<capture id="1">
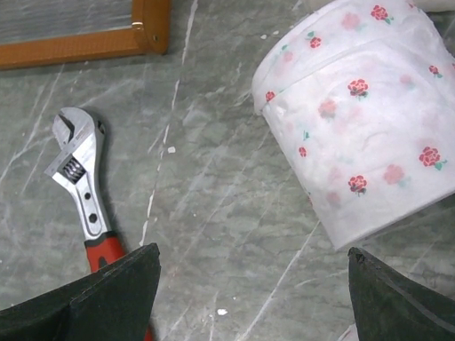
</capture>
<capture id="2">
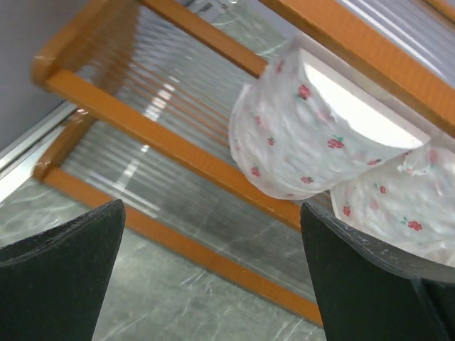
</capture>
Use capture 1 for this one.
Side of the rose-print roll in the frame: right.
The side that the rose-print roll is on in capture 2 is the right.
